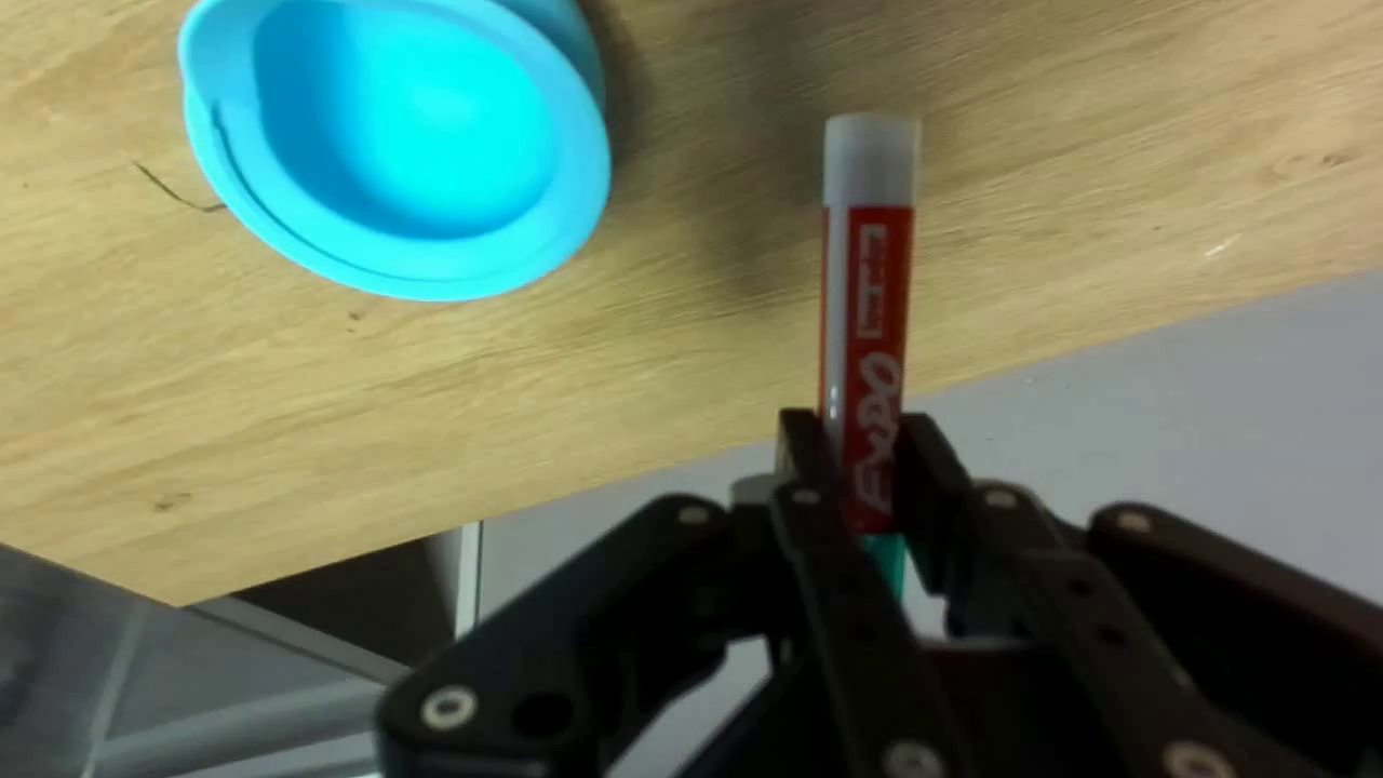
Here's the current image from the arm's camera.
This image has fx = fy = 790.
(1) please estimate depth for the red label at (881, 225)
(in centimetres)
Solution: 14.9
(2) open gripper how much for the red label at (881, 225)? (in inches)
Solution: 0.5
